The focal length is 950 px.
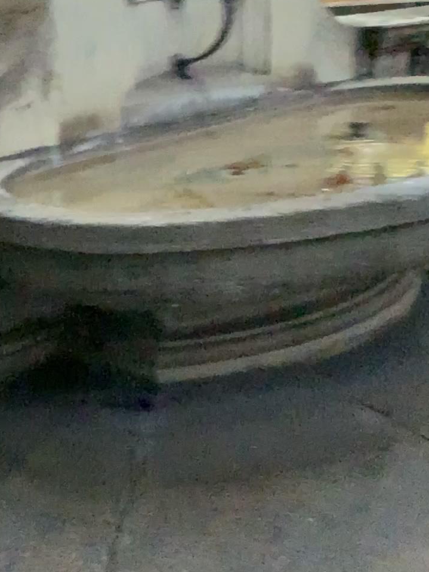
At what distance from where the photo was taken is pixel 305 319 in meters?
3.55

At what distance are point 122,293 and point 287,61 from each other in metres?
2.09

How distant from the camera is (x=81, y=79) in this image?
11.4ft

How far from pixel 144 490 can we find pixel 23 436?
0.53 metres

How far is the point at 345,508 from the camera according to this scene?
104 inches

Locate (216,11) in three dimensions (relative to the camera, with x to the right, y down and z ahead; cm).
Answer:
(1, -118, 411)

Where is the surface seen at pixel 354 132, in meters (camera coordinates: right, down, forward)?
(0.68, -0.75, 4.70)

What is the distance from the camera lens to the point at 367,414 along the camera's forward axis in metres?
3.15

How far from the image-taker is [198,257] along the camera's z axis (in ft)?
8.48

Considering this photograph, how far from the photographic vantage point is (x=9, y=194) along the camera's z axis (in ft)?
10.7

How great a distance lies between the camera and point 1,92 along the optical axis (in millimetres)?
3182

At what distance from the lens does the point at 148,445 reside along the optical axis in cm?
297

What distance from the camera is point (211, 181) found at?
4070mm

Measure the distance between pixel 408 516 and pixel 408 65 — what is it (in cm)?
300

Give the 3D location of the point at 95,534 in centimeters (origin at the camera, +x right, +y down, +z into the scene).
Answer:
(-32, 66, 251)
